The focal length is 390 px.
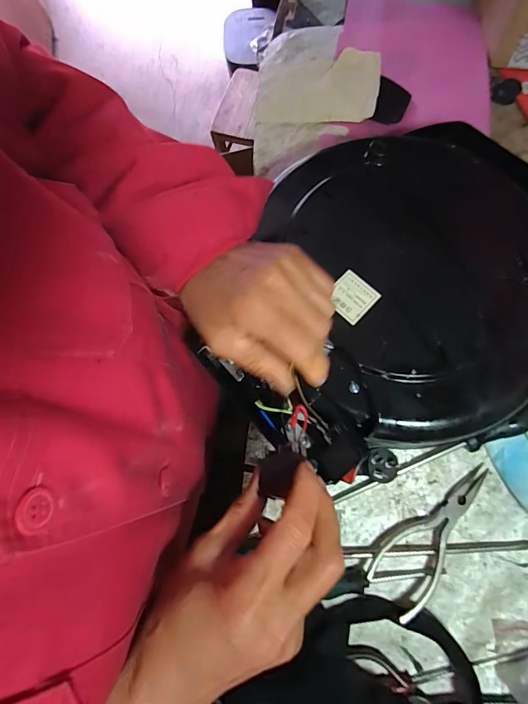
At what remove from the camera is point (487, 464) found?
0.415 metres

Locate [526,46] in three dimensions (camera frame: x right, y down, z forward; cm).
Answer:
(38.3, -44.4, 44.5)

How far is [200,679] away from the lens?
9.99 inches

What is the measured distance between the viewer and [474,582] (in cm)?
39.9

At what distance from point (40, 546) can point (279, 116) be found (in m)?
0.552

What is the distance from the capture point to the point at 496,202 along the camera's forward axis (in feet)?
1.221

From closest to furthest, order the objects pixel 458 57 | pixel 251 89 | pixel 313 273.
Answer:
1. pixel 313 273
2. pixel 458 57
3. pixel 251 89

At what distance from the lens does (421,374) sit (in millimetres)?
330

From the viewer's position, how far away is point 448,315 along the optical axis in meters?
0.338

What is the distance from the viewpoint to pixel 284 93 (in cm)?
53.1

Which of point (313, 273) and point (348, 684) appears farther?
point (348, 684)

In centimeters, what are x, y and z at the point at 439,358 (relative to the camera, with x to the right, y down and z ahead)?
(15.5, 0.1, 33.1)

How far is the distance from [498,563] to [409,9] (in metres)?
0.775

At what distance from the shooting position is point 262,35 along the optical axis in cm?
126.1

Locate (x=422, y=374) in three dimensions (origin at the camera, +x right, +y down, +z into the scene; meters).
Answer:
(0.138, 0.015, 0.330)

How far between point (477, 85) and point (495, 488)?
0.532 m

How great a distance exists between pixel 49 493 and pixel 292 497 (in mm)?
122

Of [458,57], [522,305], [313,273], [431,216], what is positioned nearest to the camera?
[313,273]

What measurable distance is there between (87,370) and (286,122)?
0.473 meters

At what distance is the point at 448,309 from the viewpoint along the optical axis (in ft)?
1.111

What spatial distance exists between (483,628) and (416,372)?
0.245 meters

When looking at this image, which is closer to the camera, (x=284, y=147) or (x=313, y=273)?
(x=313, y=273)

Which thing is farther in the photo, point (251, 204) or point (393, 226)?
point (393, 226)
